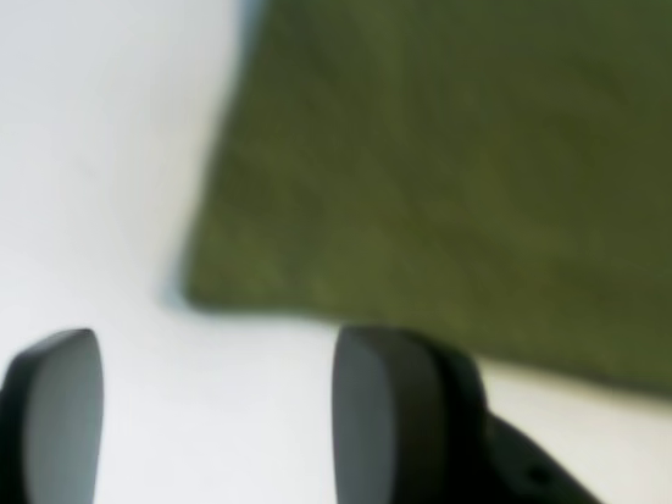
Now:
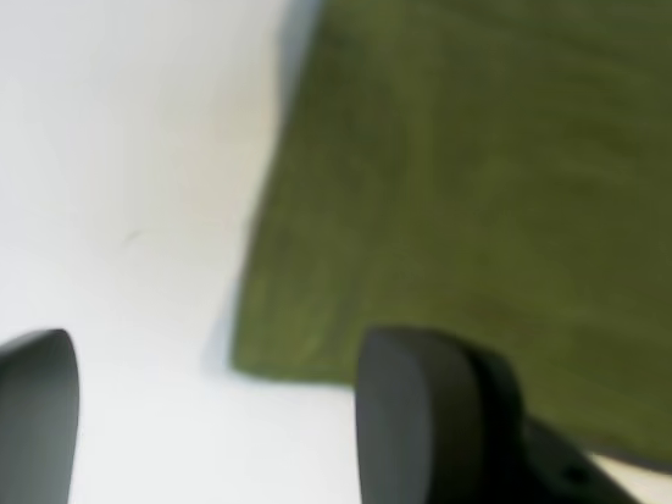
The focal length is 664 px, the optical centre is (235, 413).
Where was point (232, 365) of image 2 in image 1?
[190, 296]
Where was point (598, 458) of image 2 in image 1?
[571, 385]
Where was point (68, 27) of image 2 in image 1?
out of view
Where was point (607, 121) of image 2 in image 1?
[578, 46]
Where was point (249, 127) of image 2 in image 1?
[209, 61]
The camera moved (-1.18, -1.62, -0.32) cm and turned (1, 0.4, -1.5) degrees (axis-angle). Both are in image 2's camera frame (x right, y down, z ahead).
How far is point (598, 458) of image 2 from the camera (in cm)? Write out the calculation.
In image 1: (571, 385)
Lens distortion: small
Without the rotation = (571, 385) rotated by (-1, -0.4, 1.5) degrees = (566, 405)
Disparity in y = 405 - 458 = -53 px
Pixels from centre = 405 - 413 = -8 px
Depth = (focal length * move down - pixels from centre * move ahead) / disparity = (664 * (-1.62) - (-8) * (-0.32)) / (-53) = (-1075.68 - 2.56) / (-53) = -1078.24 / (-53) = 20.3 cm
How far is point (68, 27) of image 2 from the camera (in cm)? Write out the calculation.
In image 1: out of view, so can't triangulate
Estimated depth: about 22.8 cm
